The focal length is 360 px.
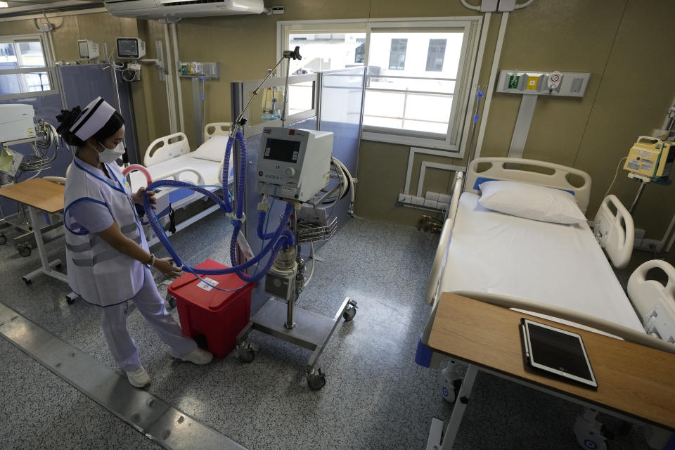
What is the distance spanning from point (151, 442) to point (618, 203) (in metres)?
3.08

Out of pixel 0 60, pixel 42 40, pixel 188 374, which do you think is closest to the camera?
pixel 188 374

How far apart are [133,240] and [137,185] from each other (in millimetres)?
1599

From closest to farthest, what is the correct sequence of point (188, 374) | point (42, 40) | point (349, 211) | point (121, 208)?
point (121, 208), point (188, 374), point (349, 211), point (42, 40)

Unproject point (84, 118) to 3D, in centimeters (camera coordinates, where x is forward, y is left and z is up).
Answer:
(137, 96, 41)

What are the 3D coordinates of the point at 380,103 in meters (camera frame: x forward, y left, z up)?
(3.87, -0.46, 1.31)

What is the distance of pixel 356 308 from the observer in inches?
98.0

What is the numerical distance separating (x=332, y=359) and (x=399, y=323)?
1.83 feet

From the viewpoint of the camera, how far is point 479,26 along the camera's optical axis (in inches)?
118

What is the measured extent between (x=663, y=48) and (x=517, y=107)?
994 millimetres

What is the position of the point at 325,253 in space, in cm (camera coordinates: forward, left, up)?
(328, 11, -26)

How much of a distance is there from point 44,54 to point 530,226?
676 centimetres

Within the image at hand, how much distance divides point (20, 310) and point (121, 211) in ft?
5.09

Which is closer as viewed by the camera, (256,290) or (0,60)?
(256,290)

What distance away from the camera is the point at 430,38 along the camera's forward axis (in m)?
3.33

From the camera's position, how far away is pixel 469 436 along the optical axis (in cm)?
172

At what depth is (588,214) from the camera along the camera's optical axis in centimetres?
322

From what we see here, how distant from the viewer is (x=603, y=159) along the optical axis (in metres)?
3.02

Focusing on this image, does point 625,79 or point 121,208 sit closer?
point 121,208

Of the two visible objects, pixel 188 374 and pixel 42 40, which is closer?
pixel 188 374

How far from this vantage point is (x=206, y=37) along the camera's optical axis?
402cm

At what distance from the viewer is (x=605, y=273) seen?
211cm

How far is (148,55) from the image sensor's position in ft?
14.4
